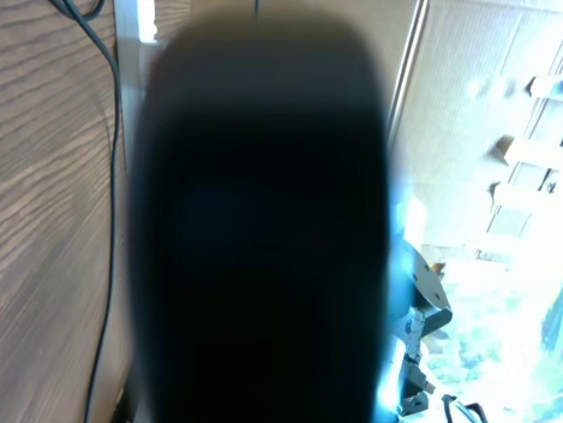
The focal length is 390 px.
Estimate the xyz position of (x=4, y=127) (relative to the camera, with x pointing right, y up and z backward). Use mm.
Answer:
(-163, 49, -223)

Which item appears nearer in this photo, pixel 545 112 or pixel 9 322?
pixel 9 322

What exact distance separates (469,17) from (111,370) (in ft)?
2.820

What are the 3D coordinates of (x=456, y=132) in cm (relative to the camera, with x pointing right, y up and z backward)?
(39.2, 17.6, -88.0)

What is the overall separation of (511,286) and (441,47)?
2.335 feet

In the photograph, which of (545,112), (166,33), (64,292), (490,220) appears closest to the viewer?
(64,292)

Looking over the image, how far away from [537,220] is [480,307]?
301mm

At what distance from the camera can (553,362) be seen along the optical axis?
1256 mm

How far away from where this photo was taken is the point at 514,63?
2.650 feet

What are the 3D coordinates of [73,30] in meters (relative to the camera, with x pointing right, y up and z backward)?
(-0.160, 0.139, -0.294)

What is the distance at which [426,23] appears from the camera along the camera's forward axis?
76.7 cm

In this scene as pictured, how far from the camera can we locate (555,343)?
3.998 ft

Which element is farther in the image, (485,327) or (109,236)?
(485,327)

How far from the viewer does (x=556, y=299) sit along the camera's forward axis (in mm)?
1140

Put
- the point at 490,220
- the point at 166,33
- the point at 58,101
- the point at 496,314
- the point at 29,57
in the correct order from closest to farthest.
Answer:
the point at 29,57
the point at 58,101
the point at 166,33
the point at 490,220
the point at 496,314

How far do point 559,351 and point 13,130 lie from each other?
1.523 meters

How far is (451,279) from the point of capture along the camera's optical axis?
1.093 m

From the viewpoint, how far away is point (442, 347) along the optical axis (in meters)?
1.226

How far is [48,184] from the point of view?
279 millimetres

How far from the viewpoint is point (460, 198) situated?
96.7cm

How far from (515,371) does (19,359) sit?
4.749 feet

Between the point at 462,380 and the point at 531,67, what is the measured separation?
988 millimetres

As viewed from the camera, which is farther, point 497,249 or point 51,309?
point 497,249
